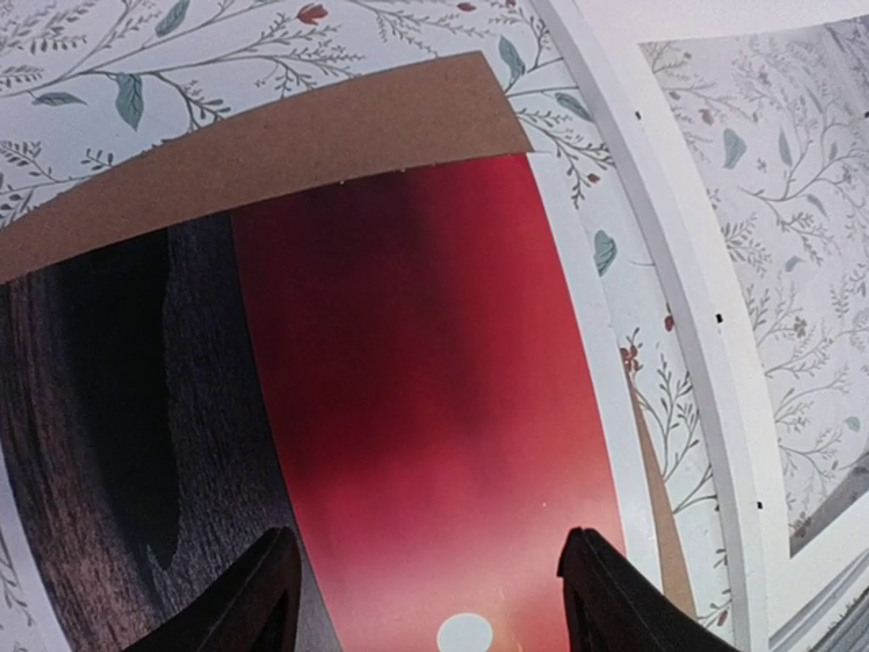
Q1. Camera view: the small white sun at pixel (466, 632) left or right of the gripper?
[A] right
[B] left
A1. A

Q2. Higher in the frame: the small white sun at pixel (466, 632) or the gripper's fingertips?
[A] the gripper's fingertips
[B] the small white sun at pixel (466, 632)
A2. A

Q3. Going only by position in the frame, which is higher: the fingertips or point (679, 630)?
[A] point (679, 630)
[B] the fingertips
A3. B

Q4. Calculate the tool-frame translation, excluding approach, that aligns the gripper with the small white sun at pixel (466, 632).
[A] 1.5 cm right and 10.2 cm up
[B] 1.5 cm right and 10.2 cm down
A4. B

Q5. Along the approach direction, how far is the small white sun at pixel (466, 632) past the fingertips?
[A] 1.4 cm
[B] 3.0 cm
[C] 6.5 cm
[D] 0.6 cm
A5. B

